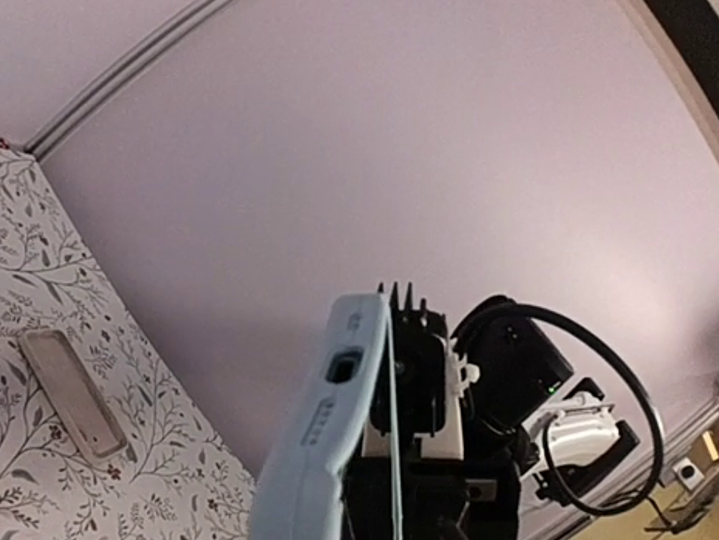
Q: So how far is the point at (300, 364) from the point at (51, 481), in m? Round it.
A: Roughly 0.44 metres
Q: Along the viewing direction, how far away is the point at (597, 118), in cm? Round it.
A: Roughly 76 centimetres
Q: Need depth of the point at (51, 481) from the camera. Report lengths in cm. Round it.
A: Roughly 37 centimetres
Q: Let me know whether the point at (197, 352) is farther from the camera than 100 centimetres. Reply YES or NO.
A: NO
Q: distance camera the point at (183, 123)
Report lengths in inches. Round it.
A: Roughly 29 inches
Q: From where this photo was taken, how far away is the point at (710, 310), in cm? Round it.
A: Roughly 78 centimetres
